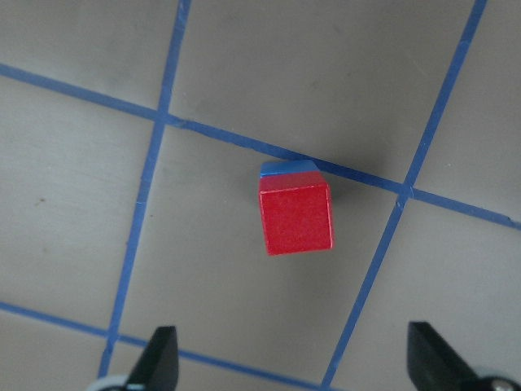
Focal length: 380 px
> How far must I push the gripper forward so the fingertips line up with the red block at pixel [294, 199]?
10 centimeters
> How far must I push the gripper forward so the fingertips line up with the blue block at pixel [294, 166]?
17 centimeters
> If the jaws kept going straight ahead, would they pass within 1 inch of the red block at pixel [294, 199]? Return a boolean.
False
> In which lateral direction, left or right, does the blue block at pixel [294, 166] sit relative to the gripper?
Right
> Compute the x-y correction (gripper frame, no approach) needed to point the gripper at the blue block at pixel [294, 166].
Right: 1 centimeter / up: 7 centimeters
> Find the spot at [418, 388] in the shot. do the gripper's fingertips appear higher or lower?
Higher
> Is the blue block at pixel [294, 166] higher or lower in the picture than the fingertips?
Higher
